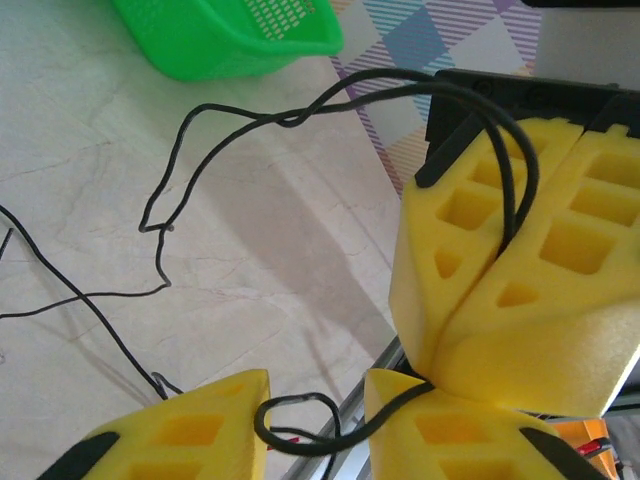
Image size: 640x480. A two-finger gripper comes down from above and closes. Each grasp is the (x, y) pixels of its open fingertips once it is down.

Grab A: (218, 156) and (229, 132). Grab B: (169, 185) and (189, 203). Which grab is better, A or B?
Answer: A

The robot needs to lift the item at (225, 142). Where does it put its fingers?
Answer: [[208, 139], [231, 162]]

